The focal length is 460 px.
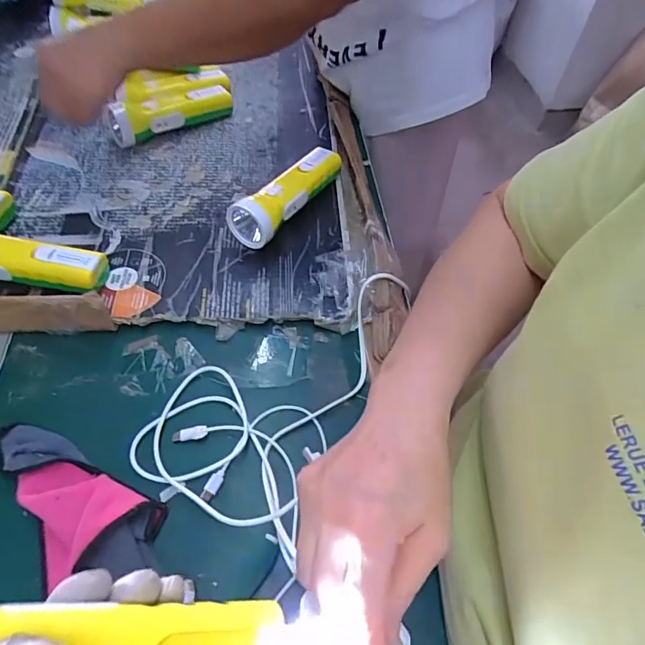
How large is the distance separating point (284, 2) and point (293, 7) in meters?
0.01

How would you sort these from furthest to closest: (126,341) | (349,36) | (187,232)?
(349,36) > (187,232) > (126,341)

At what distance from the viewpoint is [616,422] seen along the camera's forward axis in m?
0.21

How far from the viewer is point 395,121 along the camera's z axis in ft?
2.11

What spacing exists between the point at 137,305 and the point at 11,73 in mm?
518

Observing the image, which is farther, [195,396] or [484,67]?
[484,67]

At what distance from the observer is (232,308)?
46.3 centimetres

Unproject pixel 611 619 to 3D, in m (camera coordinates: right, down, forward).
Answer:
(0.120, 0.123, 0.190)

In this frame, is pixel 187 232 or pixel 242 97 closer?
pixel 187 232

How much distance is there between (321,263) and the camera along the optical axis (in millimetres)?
497

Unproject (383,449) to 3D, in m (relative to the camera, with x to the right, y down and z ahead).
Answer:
(0.034, 0.071, 0.259)

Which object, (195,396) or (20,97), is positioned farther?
(20,97)

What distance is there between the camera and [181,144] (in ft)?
2.03

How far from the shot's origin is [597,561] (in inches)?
7.95

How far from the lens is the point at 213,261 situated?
499 mm

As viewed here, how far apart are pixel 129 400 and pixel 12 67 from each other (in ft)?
2.04

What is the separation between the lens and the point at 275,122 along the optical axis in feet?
2.10

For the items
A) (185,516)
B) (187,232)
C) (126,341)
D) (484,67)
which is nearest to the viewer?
(185,516)

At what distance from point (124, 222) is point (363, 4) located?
365 mm

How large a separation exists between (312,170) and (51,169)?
0.33m

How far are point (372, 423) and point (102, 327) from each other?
0.965ft

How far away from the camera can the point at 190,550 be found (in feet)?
1.12

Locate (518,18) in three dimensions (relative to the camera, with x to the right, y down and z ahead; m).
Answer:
(0.748, -1.162, 1.752)
